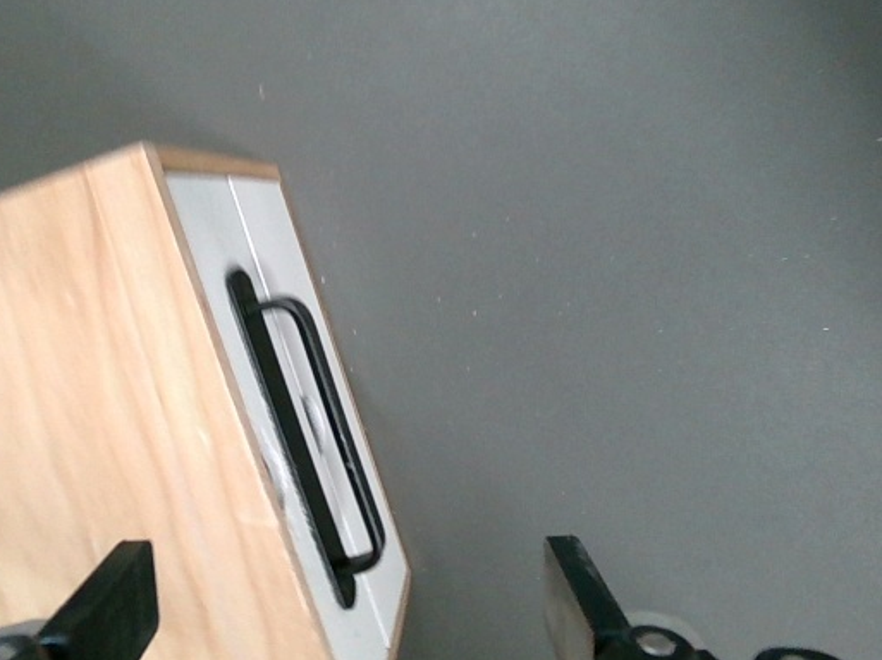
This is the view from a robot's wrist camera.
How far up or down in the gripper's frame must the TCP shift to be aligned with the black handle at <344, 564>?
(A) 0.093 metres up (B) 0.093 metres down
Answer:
B
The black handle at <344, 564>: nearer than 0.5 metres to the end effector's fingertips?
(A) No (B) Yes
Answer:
B
